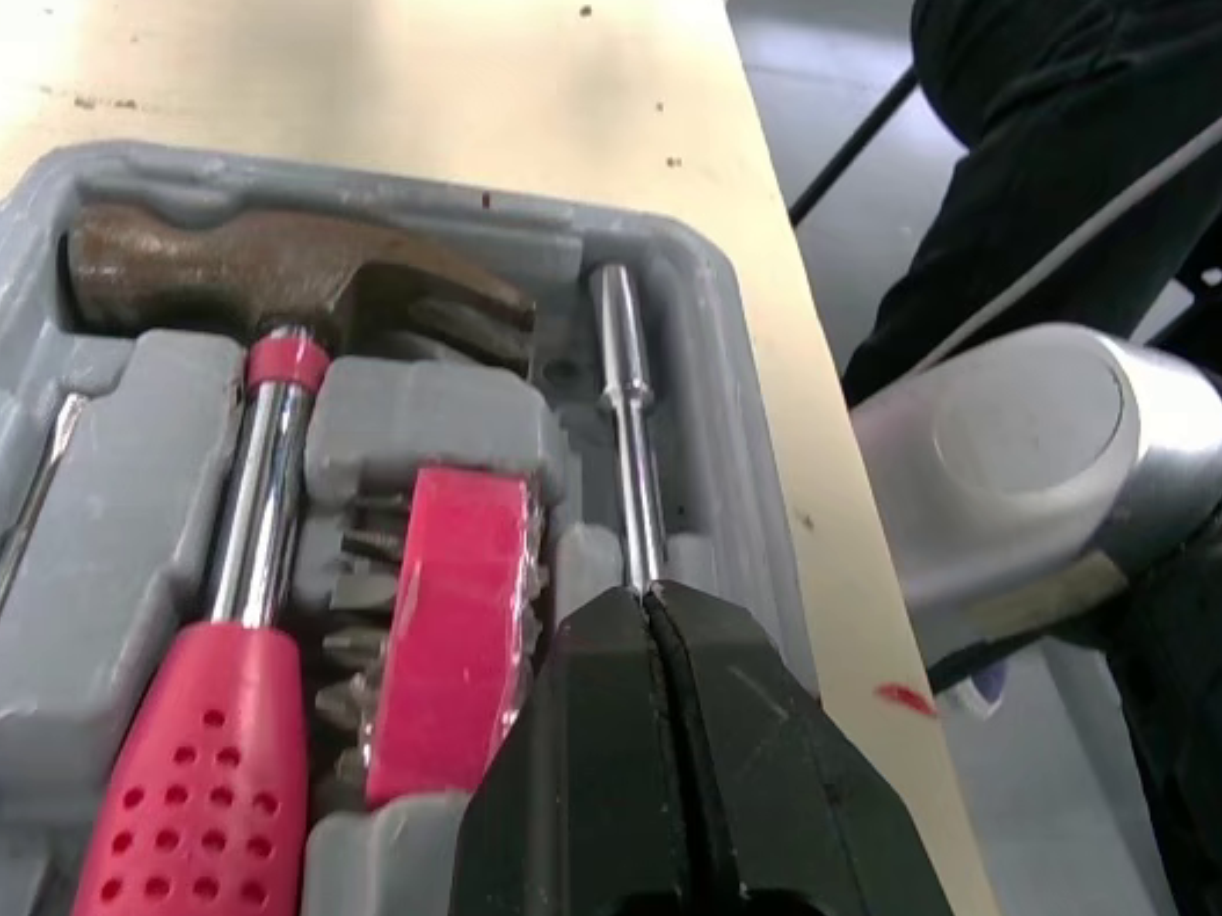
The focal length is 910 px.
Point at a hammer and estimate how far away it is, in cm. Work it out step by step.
Location: (342, 279)
Edge pixels: (64, 257), (532, 306)
Size in the image = √((532 - 64)² + (306 - 257)²) = 471 px
Physical size ≈ 7.2 cm
Distance from the camera = focal length · physical size / size in the image = 910 · 7.2 / 471 = 13.9 cm
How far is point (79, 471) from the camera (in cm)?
11.6
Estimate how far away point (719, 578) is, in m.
0.12
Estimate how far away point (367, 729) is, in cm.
10.3
